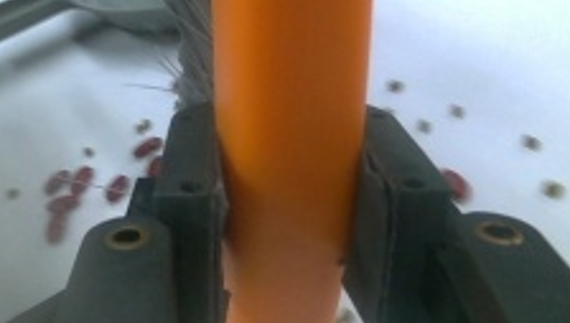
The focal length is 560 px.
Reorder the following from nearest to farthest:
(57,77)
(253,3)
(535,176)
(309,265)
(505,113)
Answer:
(253,3) < (309,265) < (535,176) < (505,113) < (57,77)

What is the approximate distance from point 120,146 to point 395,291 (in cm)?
22.6

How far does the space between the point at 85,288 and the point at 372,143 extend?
50 millimetres

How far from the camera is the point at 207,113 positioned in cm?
10.3

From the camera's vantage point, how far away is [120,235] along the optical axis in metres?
0.07

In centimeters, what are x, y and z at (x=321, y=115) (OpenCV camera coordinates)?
(0.5, -0.7, 8.0)

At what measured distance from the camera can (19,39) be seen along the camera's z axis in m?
0.38

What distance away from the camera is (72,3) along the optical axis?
1.107 ft

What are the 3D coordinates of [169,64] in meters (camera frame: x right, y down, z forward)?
(-0.069, -0.057, 0.321)

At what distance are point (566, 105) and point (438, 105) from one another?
5.1cm

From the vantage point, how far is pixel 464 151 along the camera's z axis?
0.24 m

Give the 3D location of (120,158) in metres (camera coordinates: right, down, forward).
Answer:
(-0.084, -0.001, 0.276)

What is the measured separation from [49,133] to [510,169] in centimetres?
23.3

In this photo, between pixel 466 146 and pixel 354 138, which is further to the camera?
pixel 466 146

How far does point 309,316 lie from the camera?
0.320ft

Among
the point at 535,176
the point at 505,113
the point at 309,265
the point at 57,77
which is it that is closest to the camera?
the point at 309,265

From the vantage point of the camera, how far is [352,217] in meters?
0.09

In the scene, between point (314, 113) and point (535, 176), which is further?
point (535, 176)

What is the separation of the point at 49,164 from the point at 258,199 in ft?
0.76

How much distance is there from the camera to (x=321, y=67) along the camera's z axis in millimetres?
76

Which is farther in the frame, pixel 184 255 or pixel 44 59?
pixel 44 59

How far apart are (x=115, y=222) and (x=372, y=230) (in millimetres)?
37

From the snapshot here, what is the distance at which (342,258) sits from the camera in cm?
9.5
